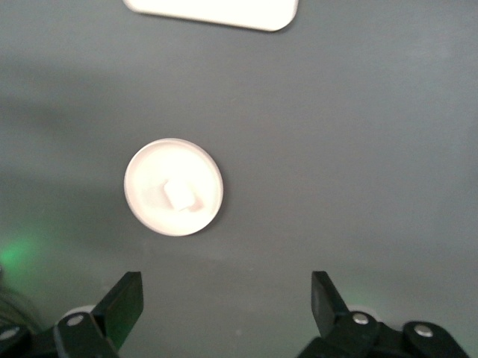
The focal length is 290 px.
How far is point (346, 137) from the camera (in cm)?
54.6
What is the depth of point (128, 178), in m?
0.58
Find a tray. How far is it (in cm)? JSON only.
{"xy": [216, 11], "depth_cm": 51.0}
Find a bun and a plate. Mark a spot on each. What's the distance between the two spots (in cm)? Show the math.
Bun: pixel (180, 195), depth ≈ 57.0 cm
Plate: pixel (149, 180), depth ≈ 59.5 cm
Difference across the image ≈ 7.5 cm
Depth difference = 59.5 − 57.0 = 2.5 cm
Distance = √(difference across the image² + depth difference²) = √(7.5² + 2.5²) = 7.9 cm
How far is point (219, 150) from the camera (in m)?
0.58
